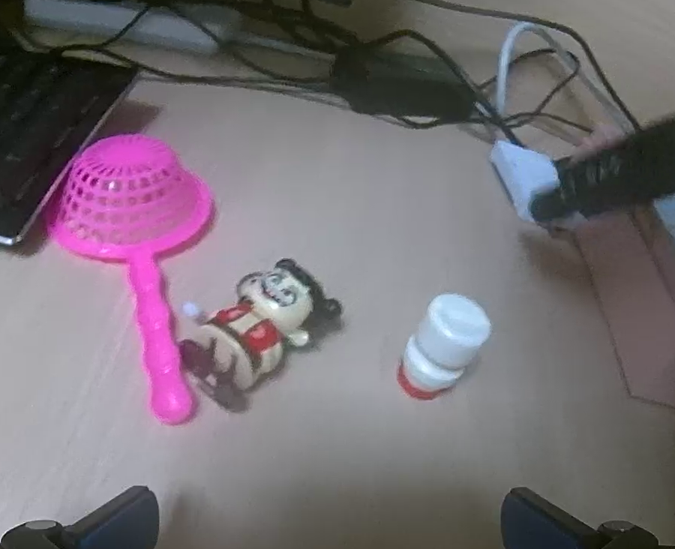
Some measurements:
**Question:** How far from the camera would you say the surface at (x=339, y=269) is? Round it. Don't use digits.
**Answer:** Twenty-six centimetres

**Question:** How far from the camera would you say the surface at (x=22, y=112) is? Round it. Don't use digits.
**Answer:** Twenty-two centimetres

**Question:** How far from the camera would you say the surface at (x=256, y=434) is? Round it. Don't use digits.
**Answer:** Eighteen centimetres

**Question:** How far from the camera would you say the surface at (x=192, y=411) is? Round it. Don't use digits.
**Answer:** Eighteen centimetres

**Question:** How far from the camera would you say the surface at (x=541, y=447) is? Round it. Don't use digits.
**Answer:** Twenty-two centimetres

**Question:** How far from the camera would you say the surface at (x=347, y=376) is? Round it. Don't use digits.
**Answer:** Twenty-one centimetres

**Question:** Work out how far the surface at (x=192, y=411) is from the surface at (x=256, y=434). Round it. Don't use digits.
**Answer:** Two centimetres

